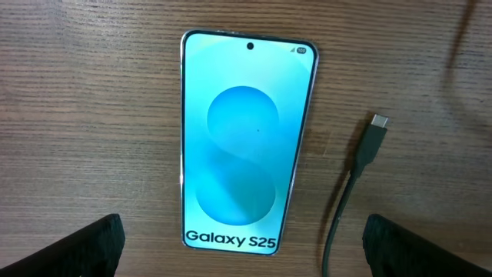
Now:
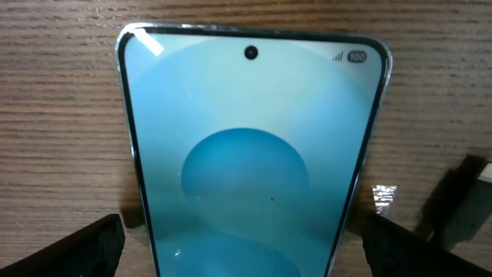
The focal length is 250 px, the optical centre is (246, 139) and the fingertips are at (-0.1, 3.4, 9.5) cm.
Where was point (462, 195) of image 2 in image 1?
[364, 133]
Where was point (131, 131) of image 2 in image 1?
[182, 88]
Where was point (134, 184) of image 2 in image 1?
[175, 123]
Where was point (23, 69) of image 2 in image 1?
[121, 50]
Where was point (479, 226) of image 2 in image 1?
[375, 152]
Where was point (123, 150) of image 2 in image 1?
[171, 101]
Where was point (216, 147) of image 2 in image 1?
[228, 98]
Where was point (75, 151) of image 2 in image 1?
[142, 101]
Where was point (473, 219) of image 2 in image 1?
[370, 148]
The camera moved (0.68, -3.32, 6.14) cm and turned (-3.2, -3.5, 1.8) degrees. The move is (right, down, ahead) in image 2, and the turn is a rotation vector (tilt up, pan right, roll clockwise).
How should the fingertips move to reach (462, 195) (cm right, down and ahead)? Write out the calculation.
Same point in image 1: (364, 133)
Lens distortion: small
With the camera's turn undone = (364, 133) rotated by (3.2, 3.5, -1.8) degrees = (383, 114)
Shift in y = 114 - 195 = -81 px
Pixels from centre = 114 - 139 = -25 px
Depth = (focal length * move down - pixels from centre * move ahead) / shift = (250 * (-3.32) - (-25) * 6.14) / (-81) = (-830 - (-153.5)) / (-81) = -676.5 / (-81) = 8.4 cm
Right of the camera = (x - centre x) * depth / focal length = (462 - 246) * 8.4 / 250 = 7.3 cm
Down from the camera = (y - centre y) * depth / focal length = (195 - 139) * 8.4 / 250 = 1.9 cm
Offset = (right, down, depth) - fingertips = (7.3, 1.9, 8.4) - (-0.1, 3.4, 9.5) = (7.4, -1.5, -1.1) cm
Between the fingers? no
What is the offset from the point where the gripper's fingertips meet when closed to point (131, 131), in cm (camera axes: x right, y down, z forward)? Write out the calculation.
Same point in image 1: (182, 88)
Lens distortion: small
With the camera's turn undone = (182, 88) rotated by (3.2, 3.5, -1.8) degrees = (196, 76)
Shift in x = 196 - 131 = 65 px
Pixels from centre = 196 - 246 = -50 px
Depth = (focal length * move right - pixels from centre * move ahead) / shift = (250 * 0.68 - (-50) * 6.14) / 65 = (170 - (-307)) / 65 = 477 / 65 = 7.3 cm
Right of the camera = (x - centre x) * depth / focal length = (131 - 246) * 7.3 / 250 = -3.4 cm
Down from the camera = (y - centre y) * depth / focal length = (131 - 139) * 7.3 / 250 = -0.2 cm
Offset = (right, down, depth) - fingertips = (-3.4, -0.2, 7.3) - (-0.1, 3.4, 9.5) = (-3.3, -3.6, -2.2) cm
Between the fingers? no
